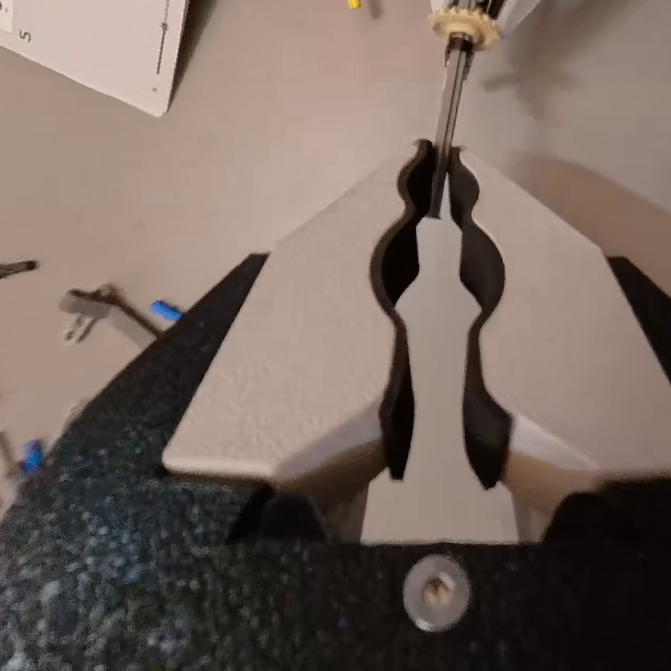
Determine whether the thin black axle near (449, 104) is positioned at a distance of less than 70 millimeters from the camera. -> Nope.
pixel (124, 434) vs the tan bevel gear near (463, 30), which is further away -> The tan bevel gear near (463, 30).
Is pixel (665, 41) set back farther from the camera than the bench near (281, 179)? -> Nope.
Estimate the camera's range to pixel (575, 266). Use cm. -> Around 8.8 centimeters.
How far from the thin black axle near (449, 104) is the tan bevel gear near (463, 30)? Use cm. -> Around 2.0 centimeters.
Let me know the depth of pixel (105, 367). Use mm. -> Around 285 millimeters.
